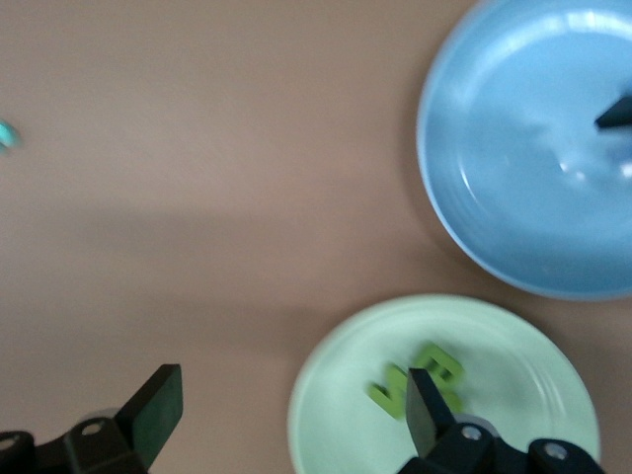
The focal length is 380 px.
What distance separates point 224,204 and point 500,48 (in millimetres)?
209

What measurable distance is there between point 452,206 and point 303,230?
10.1cm

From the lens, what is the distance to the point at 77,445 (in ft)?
0.317

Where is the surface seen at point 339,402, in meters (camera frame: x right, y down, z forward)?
(0.014, 0.116, 0.275)

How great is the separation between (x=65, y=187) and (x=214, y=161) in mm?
122

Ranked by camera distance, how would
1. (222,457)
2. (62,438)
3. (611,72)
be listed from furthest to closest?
1. (222,457)
2. (611,72)
3. (62,438)

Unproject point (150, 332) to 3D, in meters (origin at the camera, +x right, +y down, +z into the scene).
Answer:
(-0.131, 0.071, 0.295)

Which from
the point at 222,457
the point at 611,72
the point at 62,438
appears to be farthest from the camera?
the point at 222,457

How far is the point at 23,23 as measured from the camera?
283mm

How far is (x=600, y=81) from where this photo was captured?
23.6 centimetres

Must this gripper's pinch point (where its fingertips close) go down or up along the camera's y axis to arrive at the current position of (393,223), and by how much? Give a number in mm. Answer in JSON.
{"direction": "up", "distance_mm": 74}

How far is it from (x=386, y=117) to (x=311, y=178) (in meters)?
0.065

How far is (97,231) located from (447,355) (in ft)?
0.896

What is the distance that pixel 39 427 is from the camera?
1.041 feet

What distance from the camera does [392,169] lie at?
0.260m

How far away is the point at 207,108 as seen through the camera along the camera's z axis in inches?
10.69

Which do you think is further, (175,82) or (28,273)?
(28,273)

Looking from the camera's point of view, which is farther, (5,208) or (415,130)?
(5,208)

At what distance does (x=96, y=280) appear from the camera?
297 mm

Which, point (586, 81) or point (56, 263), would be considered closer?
point (586, 81)

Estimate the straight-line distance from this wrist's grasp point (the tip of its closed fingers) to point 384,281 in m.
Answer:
0.123

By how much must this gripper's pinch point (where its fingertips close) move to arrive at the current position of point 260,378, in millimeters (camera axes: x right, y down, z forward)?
(-34, 41, 123)

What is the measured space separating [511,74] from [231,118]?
0.187 metres

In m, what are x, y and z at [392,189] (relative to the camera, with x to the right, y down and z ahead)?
(0.050, -0.036, 0.261)

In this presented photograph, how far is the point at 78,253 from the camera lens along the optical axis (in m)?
0.296

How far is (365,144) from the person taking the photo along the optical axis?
260mm

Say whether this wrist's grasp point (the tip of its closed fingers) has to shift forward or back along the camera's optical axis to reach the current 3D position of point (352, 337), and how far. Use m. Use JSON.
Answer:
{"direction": "forward", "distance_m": 0.102}
